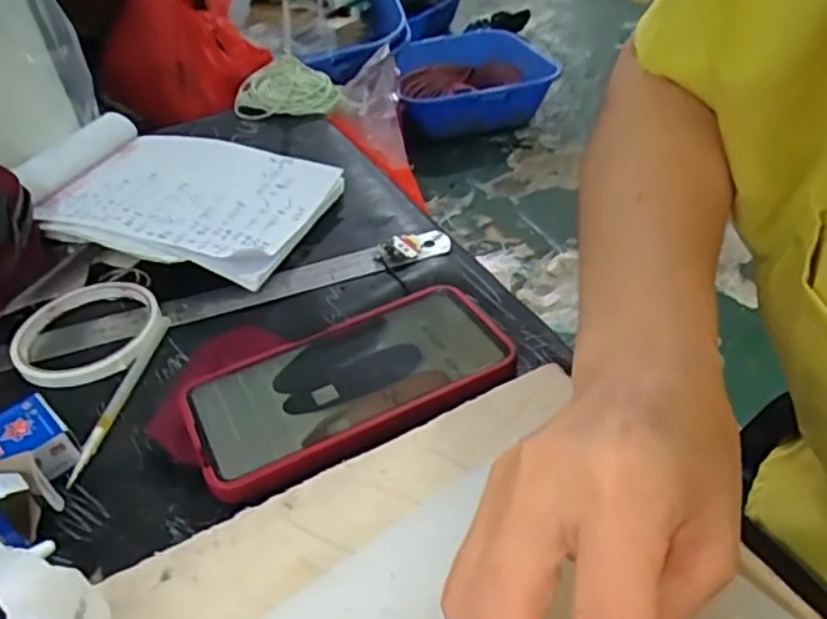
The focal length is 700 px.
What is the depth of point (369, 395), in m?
0.36
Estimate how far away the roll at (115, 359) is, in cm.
42.4
